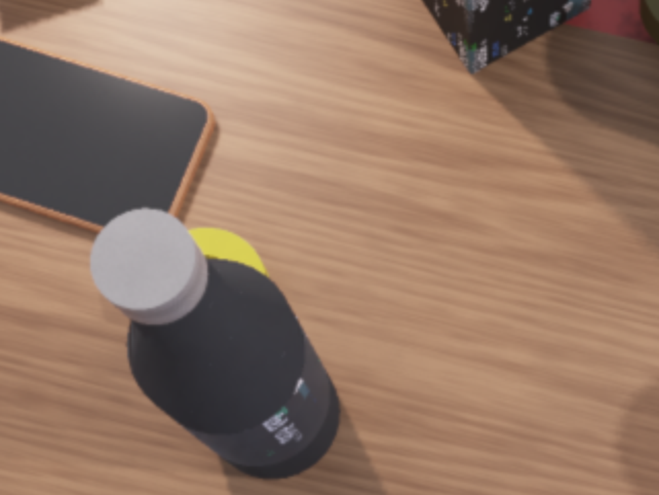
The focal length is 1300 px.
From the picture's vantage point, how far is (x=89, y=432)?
1.983ft

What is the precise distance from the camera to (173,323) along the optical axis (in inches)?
15.50

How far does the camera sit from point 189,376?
1.424 ft

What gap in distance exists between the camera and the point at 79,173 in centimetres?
63.7

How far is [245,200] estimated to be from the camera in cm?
63.1

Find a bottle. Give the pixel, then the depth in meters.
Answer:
(216, 348), 0.426 meters

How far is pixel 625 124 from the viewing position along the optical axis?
0.620 m
